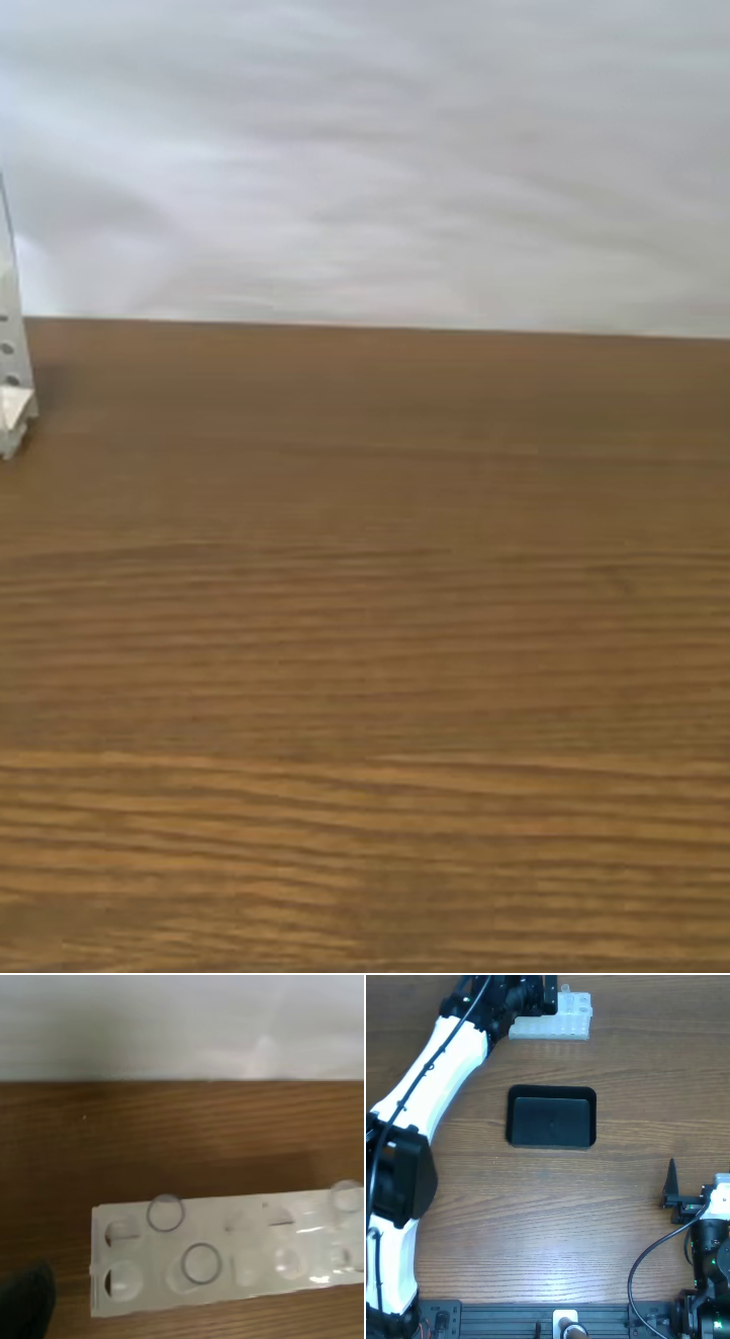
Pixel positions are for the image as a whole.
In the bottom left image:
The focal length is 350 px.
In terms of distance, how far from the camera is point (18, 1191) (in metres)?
0.28

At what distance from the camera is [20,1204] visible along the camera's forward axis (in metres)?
0.28

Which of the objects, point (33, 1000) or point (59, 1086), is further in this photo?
point (59, 1086)

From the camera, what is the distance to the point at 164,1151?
11.82 inches

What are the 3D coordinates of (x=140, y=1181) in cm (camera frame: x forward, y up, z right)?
(28.9, -2.0, -3.2)

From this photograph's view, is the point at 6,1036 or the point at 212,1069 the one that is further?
the point at 212,1069

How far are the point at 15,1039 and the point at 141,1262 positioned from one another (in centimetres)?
20.0

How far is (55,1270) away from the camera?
25.9 cm

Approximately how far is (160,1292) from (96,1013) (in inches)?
7.63

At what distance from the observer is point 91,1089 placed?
31.9 centimetres

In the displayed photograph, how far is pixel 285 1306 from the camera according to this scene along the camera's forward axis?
258 mm

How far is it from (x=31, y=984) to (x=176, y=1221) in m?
0.18

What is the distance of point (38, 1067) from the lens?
0.31 metres

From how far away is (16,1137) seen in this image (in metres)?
0.30

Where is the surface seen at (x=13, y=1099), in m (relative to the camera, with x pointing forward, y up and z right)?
(0.310, 0.049, -0.141)

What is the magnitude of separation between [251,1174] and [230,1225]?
0.374ft

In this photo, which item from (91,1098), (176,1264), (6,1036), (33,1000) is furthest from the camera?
(91,1098)
